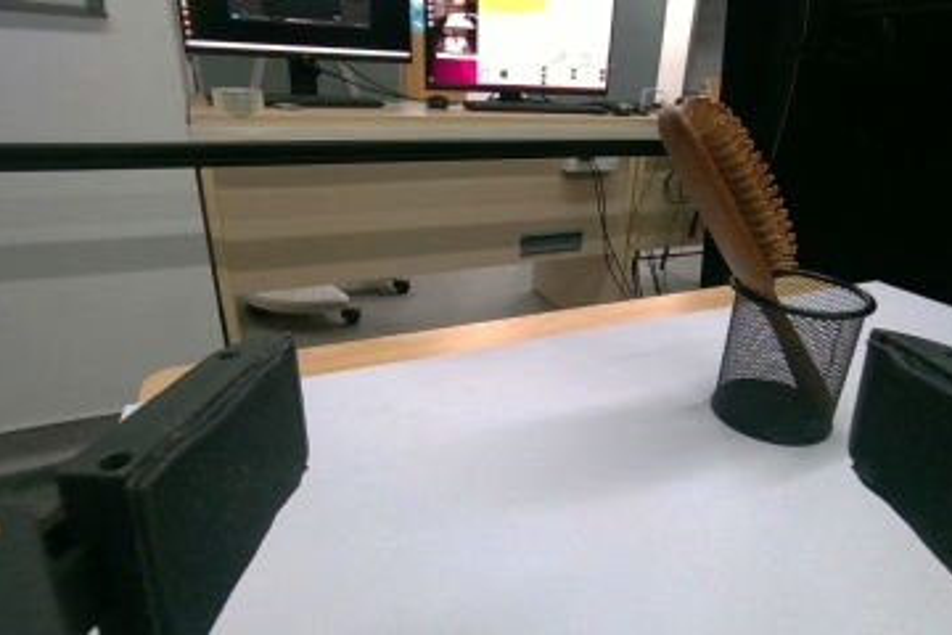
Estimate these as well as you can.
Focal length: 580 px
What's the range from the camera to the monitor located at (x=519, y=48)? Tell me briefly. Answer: The distance from the camera to the monitor located at (x=519, y=48) is 178.2 centimetres.
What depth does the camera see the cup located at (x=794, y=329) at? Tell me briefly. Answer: The estimated depth of the cup located at (x=794, y=329) from the camera is 35.4 centimetres.
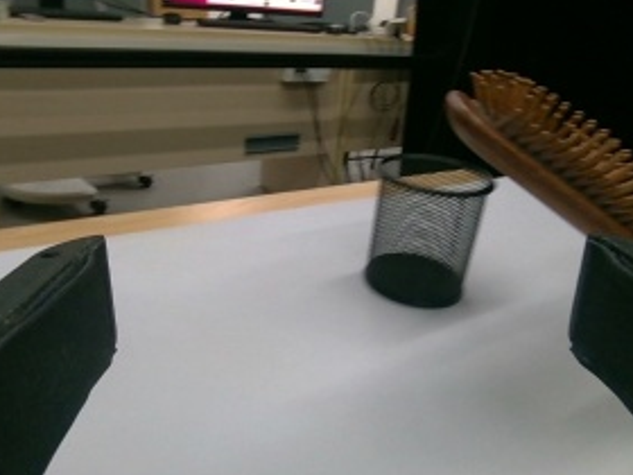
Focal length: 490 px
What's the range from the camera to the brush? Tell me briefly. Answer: The distance from the camera to the brush is 24.6 centimetres.
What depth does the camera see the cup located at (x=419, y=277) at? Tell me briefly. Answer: The estimated depth of the cup located at (x=419, y=277) from the camera is 37.2 centimetres.
